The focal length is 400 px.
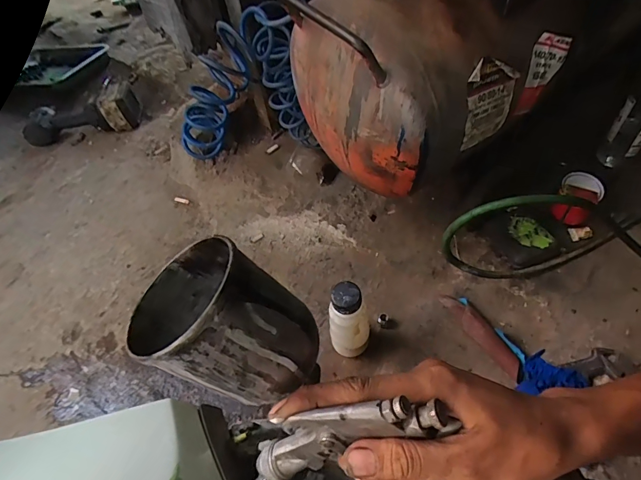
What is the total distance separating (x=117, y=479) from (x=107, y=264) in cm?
59.8

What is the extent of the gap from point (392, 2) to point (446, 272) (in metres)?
0.452

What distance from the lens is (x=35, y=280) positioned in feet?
2.756

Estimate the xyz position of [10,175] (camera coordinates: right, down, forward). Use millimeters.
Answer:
(-735, -151, 1055)

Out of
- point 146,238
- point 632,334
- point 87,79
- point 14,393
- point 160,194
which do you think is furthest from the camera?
point 87,79

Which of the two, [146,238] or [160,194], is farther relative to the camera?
[160,194]

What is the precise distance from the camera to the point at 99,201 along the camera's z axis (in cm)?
98.6

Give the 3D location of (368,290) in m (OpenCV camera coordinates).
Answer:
(0.094, 0.096, 0.749)

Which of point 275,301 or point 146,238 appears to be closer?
point 275,301

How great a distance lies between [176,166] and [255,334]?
82.6cm

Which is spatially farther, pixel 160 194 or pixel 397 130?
pixel 160 194

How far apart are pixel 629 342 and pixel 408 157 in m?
0.469

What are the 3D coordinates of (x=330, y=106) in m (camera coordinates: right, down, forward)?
(0.016, -0.175, 0.546)

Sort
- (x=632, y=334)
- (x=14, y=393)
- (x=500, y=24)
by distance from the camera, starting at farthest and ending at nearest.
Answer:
1. (x=14, y=393)
2. (x=632, y=334)
3. (x=500, y=24)

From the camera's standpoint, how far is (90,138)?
1.147 meters

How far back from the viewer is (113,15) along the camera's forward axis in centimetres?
180.0

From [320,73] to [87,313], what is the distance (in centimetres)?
60.5

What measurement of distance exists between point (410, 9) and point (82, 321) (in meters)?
0.739

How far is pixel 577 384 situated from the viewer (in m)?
0.544

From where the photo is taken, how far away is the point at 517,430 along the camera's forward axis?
0.212 m

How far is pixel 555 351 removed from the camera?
0.610 metres

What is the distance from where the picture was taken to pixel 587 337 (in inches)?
23.75

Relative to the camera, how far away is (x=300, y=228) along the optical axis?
0.837 metres
